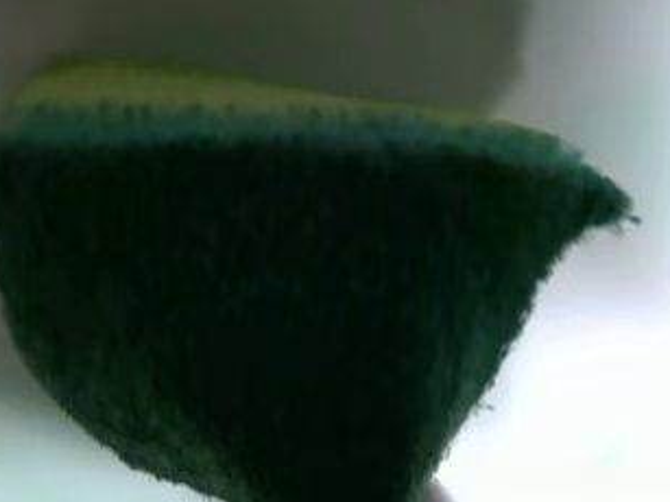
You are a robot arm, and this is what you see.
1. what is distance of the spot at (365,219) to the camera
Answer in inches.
2.8 in
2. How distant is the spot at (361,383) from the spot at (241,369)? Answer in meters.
0.013 m
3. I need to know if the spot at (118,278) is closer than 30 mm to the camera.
No
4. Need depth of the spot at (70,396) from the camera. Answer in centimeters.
9.3 cm
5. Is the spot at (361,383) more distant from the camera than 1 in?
Yes
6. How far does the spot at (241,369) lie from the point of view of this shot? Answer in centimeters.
7.5 cm
